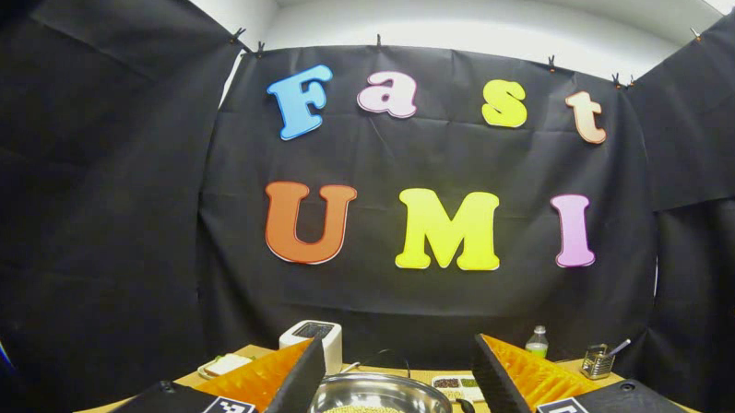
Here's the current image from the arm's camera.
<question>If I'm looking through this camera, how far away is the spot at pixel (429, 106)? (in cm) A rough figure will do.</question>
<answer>It's 101 cm away.</answer>
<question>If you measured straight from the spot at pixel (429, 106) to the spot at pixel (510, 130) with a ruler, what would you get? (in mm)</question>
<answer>Close to 317 mm.</answer>
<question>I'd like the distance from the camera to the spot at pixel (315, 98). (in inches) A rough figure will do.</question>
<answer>Looks like 42 in.</answer>
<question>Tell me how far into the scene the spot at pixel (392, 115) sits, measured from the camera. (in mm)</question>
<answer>It's roughly 1027 mm from the lens.</answer>
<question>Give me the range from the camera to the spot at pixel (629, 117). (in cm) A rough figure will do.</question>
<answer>It's roughly 85 cm from the lens.</answer>
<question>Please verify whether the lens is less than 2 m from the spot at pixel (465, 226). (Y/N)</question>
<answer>Y.</answer>
